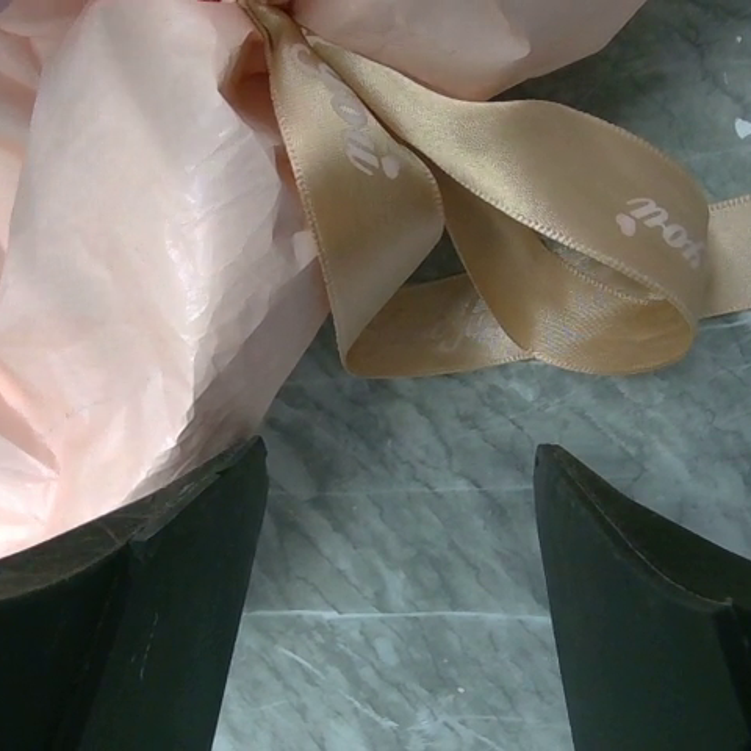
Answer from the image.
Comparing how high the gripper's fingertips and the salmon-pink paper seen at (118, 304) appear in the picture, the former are lower.
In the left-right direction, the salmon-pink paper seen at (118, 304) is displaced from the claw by 57 millimeters to the left.
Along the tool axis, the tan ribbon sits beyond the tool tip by 22 millimeters.
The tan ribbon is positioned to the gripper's right.
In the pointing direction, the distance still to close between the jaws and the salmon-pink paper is 18 millimeters.
